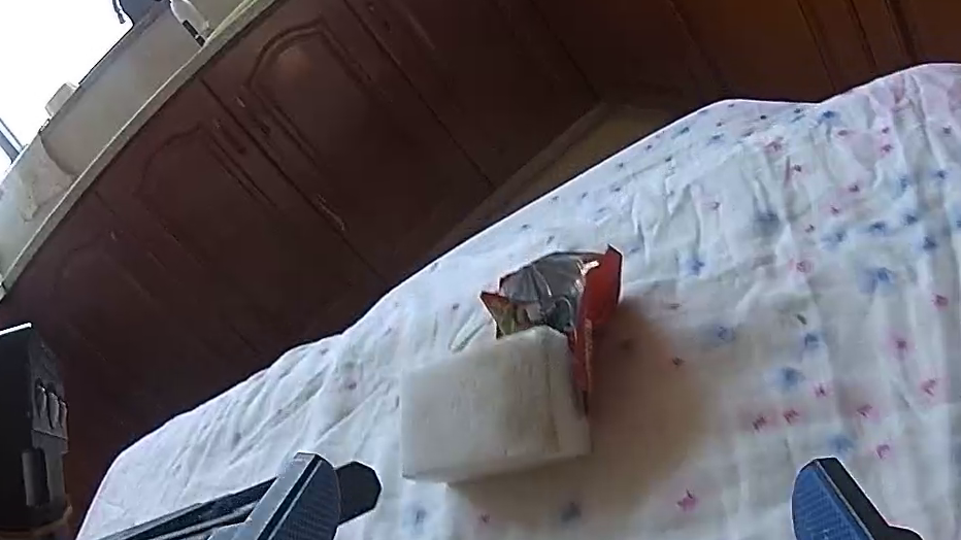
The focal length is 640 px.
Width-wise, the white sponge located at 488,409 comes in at 5.3 centimetres.
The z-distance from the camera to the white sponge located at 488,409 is 24.3 centimetres.
